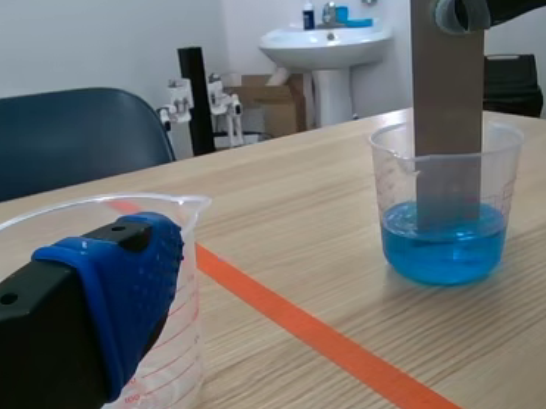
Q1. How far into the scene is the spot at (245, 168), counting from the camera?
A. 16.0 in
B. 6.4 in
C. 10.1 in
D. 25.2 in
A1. D. 25.2 in

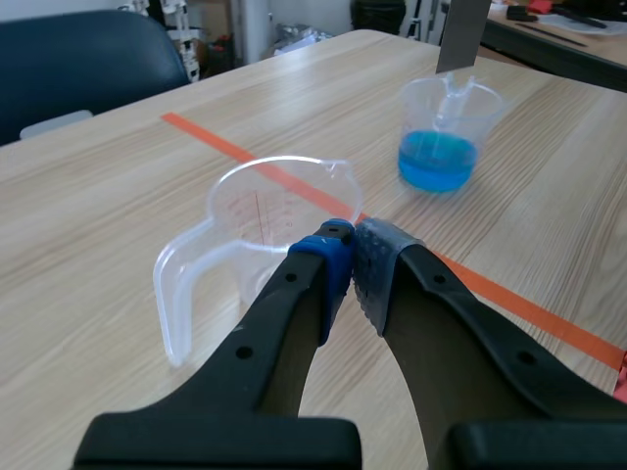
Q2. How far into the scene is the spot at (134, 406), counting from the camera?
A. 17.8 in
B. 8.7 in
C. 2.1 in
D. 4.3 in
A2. B. 8.7 in

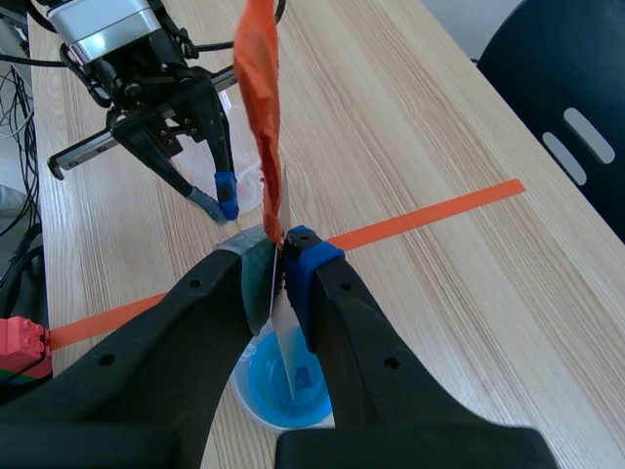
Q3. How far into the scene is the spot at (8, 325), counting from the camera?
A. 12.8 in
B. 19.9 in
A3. A. 12.8 in

